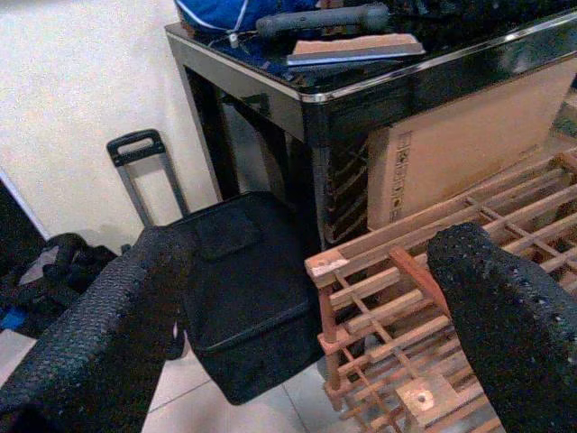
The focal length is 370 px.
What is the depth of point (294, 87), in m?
0.401
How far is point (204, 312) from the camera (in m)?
0.721
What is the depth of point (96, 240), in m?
1.055
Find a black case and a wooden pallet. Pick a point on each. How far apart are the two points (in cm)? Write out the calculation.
Black case: pixel (271, 342), depth: about 70.2 cm
Wooden pallet: pixel (411, 382), depth: about 34.4 cm
Difference across the image: about 17.3 cm
Depth difference = 70.2 - 34.4 = 35.8 cm
Straight-line distance = sqrt(difference across the image^2 + depth difference^2) = sqrt(17.3^2 + 35.8^2) = 39.8 cm
